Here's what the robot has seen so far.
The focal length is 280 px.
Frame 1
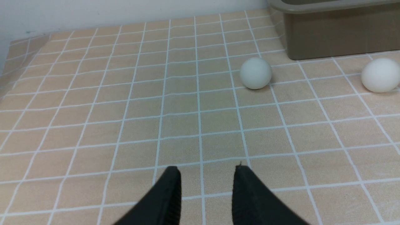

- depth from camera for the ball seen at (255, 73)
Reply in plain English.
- Maybe 34.9 cm.
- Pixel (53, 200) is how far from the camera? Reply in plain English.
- Estimated at 28.1 cm.
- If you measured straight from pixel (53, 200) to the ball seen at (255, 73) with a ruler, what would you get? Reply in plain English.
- Somewhere around 26.2 cm.
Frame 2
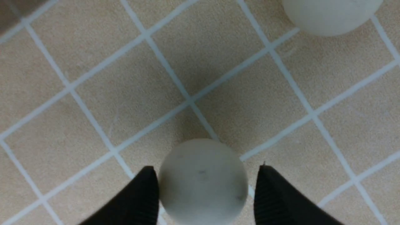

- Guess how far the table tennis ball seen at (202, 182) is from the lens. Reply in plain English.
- 10.8 cm from the camera.
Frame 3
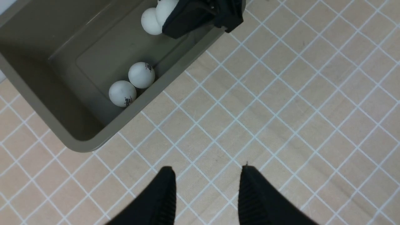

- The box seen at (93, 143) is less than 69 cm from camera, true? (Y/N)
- Y
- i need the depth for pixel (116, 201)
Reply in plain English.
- Estimated at 42.6 cm.
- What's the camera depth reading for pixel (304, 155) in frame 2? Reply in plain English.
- 14.4 cm or so.
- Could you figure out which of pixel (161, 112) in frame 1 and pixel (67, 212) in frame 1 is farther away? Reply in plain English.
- Pixel (161, 112) in frame 1 is further away.
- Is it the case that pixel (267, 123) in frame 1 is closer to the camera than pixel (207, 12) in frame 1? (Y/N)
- Y
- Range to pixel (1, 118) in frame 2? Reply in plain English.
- It's roughly 14.8 cm from the lens.
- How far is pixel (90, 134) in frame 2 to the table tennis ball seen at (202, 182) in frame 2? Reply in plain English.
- Straight line: 7.3 cm.
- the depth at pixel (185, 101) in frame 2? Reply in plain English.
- It's 14.4 cm away.
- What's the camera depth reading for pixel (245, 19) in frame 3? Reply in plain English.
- It's about 46.9 cm away.
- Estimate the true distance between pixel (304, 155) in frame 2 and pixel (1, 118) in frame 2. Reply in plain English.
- Around 15.9 cm, point to point.
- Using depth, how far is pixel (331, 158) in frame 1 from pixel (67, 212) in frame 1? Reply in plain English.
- Estimated: 26.3 cm.
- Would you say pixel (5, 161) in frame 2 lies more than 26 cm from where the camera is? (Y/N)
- N
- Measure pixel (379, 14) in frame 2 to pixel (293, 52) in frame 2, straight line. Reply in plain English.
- It comes to 4.4 cm.
